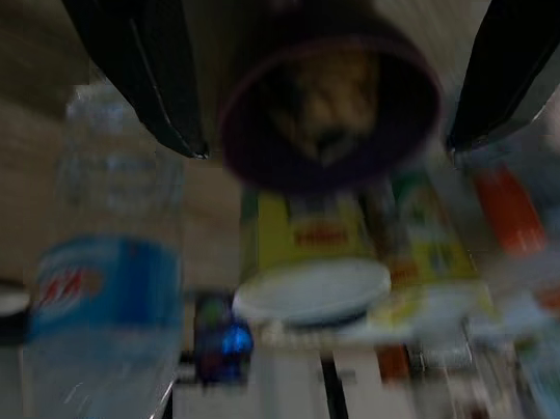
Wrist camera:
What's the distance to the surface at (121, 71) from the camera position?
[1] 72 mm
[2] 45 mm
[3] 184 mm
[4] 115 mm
1
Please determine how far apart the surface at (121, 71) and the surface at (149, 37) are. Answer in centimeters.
0.9 cm
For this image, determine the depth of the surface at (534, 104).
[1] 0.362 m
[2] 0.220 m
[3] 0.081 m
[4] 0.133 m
3
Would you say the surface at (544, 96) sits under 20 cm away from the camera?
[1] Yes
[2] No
1
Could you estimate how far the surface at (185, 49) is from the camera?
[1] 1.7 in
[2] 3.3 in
2
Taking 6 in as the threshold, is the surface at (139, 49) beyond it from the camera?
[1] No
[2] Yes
1
